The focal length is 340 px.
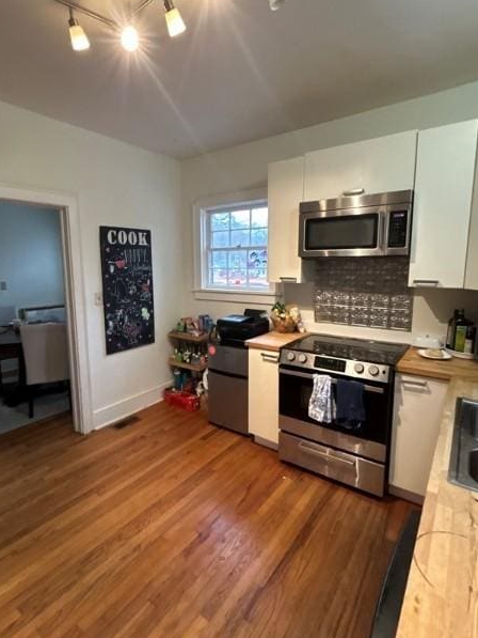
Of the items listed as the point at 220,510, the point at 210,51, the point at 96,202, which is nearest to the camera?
the point at 210,51

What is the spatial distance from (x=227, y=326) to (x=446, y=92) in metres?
2.28

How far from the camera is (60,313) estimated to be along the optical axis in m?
4.48

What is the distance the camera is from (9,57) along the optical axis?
5.66ft

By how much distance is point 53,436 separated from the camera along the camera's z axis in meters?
2.94

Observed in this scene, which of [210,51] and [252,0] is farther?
[210,51]

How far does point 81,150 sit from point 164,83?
1.09 meters

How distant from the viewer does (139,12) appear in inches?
58.4

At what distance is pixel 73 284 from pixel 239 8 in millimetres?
2236

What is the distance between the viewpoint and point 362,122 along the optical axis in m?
2.67

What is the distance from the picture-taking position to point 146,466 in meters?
2.56

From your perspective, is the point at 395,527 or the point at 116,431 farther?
the point at 116,431

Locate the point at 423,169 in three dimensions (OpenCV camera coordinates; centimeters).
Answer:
(112, -93, 214)

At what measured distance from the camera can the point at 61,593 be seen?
1.57 metres

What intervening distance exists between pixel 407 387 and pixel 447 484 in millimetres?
1139

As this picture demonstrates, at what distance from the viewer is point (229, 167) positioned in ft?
11.1

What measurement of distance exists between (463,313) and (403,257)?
1.78 ft

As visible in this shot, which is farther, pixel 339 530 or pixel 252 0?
pixel 339 530

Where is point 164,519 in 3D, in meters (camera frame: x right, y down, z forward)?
(-0.46, 1.21, 2.05)

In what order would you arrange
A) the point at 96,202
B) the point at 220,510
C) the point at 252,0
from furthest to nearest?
1. the point at 96,202
2. the point at 220,510
3. the point at 252,0

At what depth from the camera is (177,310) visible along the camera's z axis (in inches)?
154

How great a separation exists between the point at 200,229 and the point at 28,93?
6.32 ft

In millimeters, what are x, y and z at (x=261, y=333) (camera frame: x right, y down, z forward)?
(187, 126, 3021)
